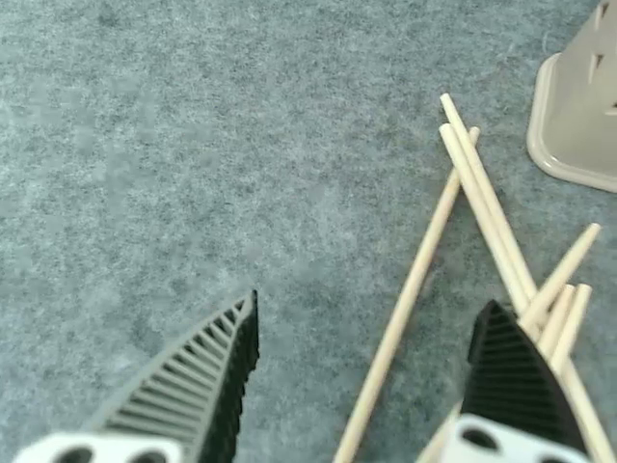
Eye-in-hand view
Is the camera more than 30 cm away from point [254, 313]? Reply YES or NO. NO
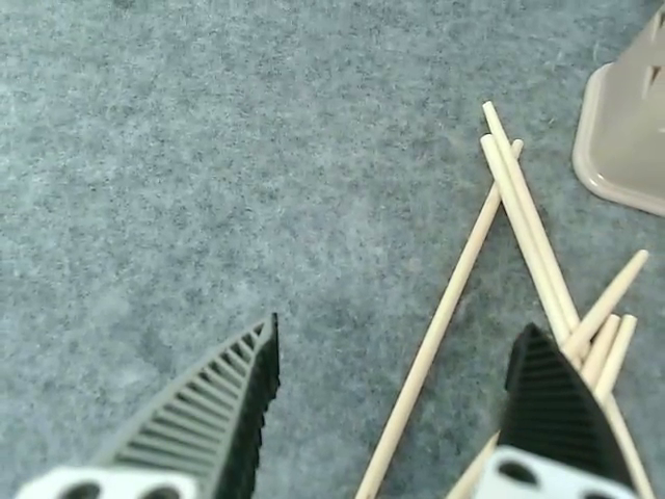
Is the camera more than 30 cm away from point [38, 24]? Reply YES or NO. NO
